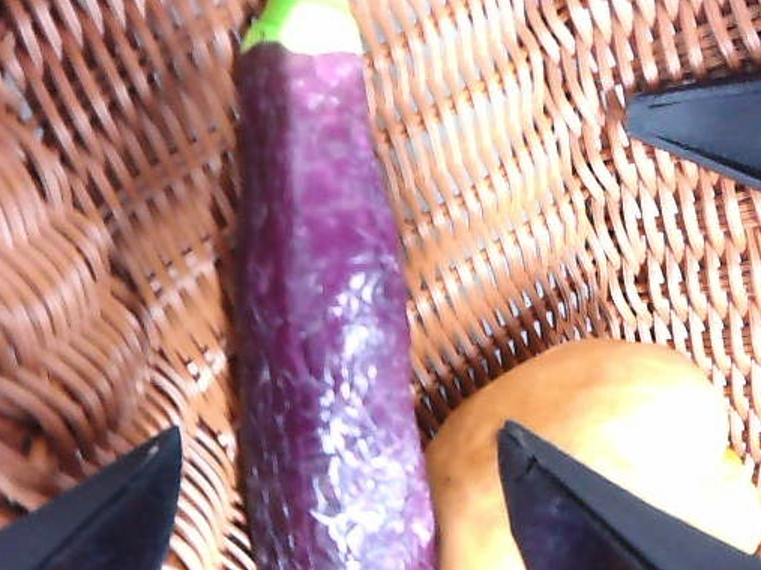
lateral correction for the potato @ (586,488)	Right
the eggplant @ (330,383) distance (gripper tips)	35 millimetres
